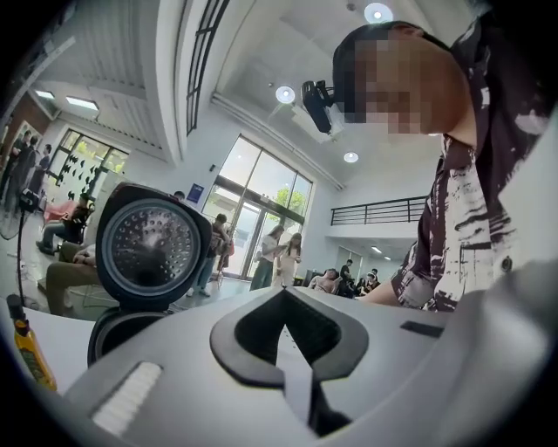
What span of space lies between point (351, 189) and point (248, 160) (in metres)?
4.490

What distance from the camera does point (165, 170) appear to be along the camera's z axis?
2520 millimetres

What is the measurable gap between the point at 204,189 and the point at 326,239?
5.059 metres

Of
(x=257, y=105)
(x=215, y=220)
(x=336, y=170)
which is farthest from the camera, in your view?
(x=336, y=170)

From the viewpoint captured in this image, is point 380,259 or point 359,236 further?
point 380,259

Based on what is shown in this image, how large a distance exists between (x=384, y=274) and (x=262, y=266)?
23.121 feet

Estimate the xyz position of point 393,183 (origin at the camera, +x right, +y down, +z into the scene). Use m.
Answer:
(4.112, -1.376, 3.839)

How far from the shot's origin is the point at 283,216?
4729 mm

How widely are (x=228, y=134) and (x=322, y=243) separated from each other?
5.377 m

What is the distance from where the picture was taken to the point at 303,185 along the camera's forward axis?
17.769ft

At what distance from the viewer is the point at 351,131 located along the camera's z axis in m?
4.038

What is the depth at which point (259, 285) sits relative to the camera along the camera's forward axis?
2123 mm

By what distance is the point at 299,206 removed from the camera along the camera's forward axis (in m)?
5.221

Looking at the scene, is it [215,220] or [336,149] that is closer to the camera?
[215,220]

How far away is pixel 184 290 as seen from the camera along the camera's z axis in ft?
0.920

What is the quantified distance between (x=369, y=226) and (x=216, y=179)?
5221 mm

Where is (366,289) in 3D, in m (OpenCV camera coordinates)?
(2.114, 1.677, 2.699)

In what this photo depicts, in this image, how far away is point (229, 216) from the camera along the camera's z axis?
12.027ft

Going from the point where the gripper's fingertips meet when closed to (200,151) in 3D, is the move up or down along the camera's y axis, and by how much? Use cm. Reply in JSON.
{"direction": "up", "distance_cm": 197.0}

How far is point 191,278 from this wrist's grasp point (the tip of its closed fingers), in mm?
329

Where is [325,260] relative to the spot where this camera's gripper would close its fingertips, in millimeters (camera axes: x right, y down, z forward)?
(1997, 1699, 5480)

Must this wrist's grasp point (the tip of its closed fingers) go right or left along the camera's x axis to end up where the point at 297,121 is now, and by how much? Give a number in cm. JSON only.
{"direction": "right", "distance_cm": 54.1}

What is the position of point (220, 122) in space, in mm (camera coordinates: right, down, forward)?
(-1875, -3061, 3299)

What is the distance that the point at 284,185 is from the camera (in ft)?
15.864

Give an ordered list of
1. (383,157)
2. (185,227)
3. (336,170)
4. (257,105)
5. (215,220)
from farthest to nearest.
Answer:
(336,170), (383,157), (257,105), (215,220), (185,227)

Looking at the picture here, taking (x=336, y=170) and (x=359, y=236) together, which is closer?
(x=359, y=236)

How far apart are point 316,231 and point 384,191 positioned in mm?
3109
